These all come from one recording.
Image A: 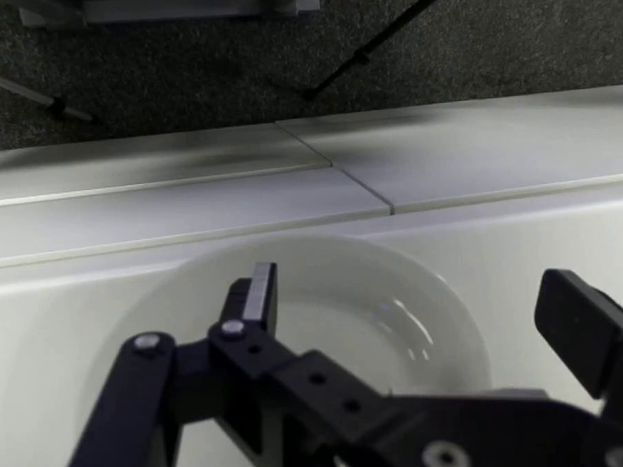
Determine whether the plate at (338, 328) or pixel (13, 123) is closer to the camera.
plate at (338, 328)
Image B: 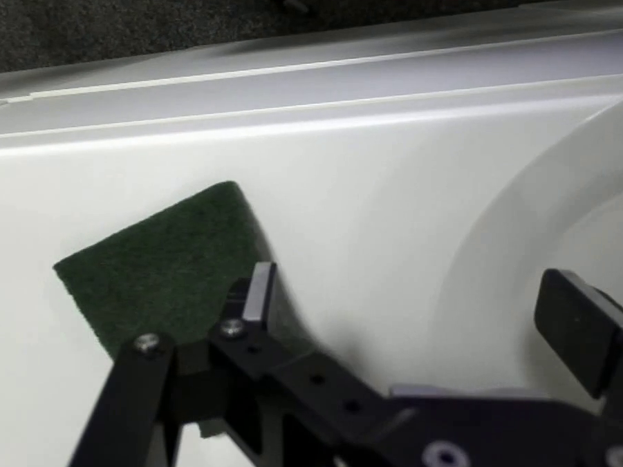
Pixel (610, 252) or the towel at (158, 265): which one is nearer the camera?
pixel (610, 252)
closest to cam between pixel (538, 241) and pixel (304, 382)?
pixel (304, 382)
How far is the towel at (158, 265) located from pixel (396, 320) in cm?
12.9
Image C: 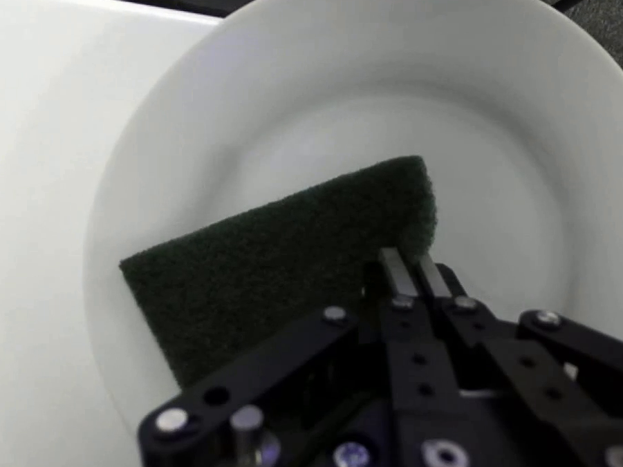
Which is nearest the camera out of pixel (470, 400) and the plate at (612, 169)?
pixel (470, 400)
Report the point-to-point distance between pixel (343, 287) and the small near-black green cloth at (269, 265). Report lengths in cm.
2.8
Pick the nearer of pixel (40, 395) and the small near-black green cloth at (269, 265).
small near-black green cloth at (269, 265)
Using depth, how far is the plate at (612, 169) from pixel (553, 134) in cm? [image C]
2.6
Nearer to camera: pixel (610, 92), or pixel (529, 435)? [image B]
pixel (529, 435)
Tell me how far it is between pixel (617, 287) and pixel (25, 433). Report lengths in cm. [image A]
36.7
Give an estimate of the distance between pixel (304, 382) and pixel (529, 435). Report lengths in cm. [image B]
4.0
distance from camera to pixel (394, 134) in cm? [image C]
19.9
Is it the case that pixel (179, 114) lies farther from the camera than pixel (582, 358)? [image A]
Yes
